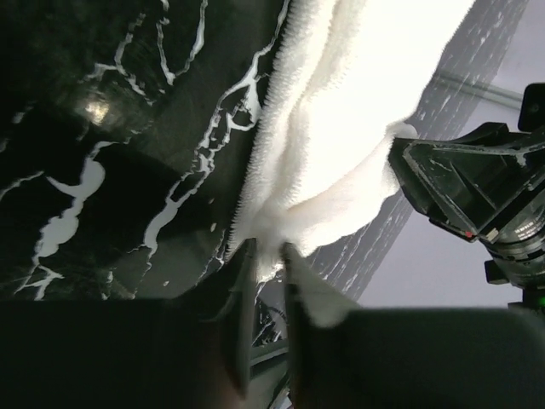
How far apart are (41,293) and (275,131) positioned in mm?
95

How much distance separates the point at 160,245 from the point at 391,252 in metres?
0.779

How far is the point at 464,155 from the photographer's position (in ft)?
0.757

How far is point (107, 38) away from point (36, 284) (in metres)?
0.066

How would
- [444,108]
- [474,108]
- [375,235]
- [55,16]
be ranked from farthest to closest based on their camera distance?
[474,108]
[375,235]
[444,108]
[55,16]

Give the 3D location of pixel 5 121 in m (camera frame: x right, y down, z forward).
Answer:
(-0.054, -0.017, 0.066)

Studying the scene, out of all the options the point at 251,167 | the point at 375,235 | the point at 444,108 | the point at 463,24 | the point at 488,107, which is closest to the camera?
the point at 251,167

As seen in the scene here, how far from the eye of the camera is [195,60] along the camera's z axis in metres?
0.095

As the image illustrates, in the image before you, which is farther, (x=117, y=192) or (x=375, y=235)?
(x=375, y=235)

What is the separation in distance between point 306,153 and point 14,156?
98 mm

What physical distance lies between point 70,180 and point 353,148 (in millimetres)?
131

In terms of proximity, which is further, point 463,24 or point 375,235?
point 375,235

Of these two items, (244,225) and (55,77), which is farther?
(244,225)

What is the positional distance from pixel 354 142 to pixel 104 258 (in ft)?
0.411

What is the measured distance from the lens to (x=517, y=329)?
0.032 m

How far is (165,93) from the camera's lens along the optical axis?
0.092m

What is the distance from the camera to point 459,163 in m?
0.232

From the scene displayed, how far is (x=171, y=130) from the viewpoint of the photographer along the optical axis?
0.100 m

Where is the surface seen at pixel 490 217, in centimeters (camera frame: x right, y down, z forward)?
(15.3, 0.7, 23.2)

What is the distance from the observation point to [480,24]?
1.223 ft

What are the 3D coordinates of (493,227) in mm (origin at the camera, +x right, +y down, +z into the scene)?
(161, 14, 241)

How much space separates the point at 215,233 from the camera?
0.484 feet

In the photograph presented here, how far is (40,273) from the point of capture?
3.49 inches
